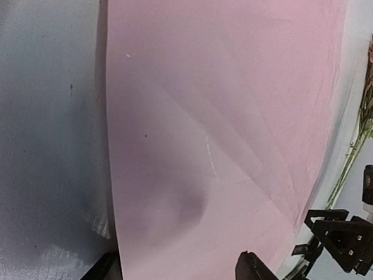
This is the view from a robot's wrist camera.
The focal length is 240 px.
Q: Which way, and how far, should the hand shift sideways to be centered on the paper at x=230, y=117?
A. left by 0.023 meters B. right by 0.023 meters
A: B
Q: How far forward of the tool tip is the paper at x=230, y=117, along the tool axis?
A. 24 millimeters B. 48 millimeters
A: B
